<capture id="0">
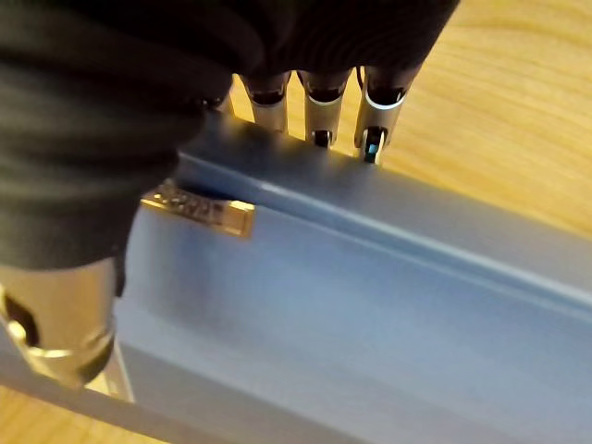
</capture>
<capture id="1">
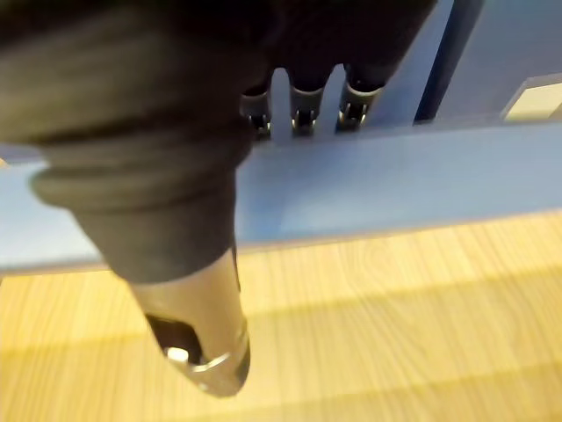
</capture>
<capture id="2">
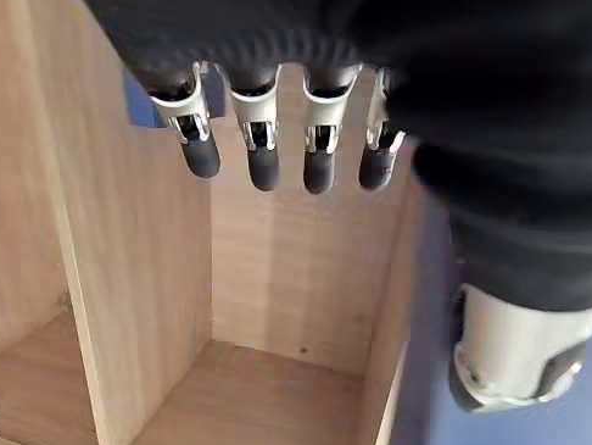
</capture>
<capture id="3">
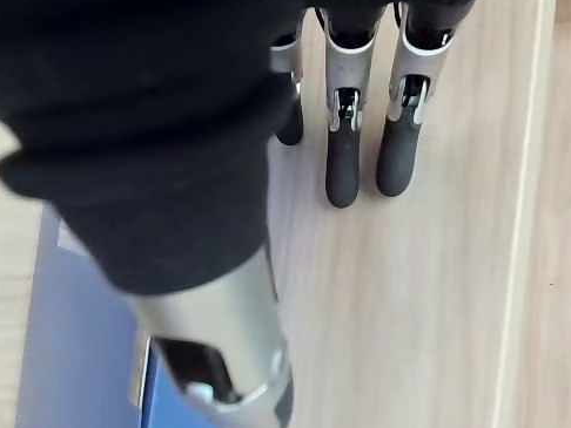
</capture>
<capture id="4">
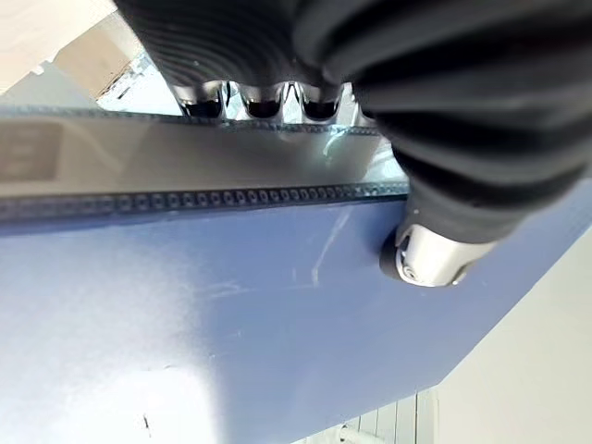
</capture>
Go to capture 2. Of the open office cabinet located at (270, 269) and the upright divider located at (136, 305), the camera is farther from the open office cabinet.
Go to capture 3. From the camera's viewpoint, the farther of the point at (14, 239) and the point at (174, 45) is the point at (14, 239).
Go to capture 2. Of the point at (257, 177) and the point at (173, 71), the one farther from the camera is the point at (257, 177).
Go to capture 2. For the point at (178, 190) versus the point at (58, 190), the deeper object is the point at (178, 190).
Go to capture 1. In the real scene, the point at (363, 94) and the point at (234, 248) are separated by 11.0 centimetres, point to point.
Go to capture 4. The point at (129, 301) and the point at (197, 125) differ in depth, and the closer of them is the point at (129, 301).
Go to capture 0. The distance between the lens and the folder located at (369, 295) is 9.2 centimetres.
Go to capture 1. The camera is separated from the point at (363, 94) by 13.4 centimetres.
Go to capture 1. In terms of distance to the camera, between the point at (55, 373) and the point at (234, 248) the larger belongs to the point at (55, 373).
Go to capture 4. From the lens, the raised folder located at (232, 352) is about 11.1 centimetres away.
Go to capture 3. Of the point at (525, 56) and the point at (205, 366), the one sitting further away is the point at (525, 56).
